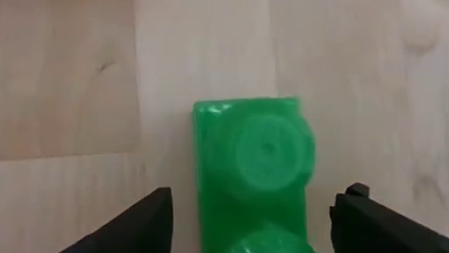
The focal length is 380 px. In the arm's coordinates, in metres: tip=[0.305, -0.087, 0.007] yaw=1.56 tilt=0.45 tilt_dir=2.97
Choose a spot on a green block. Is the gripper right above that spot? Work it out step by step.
Green block: pixel (252, 133)
Spot straight below the gripper: (247, 200)
Error right in the image: about -0.003 m
Error up in the image: about 0.017 m
Image right, in the arm's axes = (cos(yaw), sin(yaw)) = (cos(1.56), sin(1.56)) = (0.011, 1.000)
Image up, in the arm's axes = (-sin(yaw), cos(yaw)) = (-1.000, 0.011)
Move = error right * image right + error up * image up = -0.003 * (0.011, 1.000) + 0.017 * (-1.000, 0.011) = (-0.017, -0.003) m
New position = tip + move = (0.305, -0.087) + (-0.017, -0.003) = (0.288, -0.090) m
Distance to move = sqrt((-0.017)^2 + (-0.003)^2) = 0.017 m
Lined up (within 0.02 m)? 0.017 < 0.02, so yes
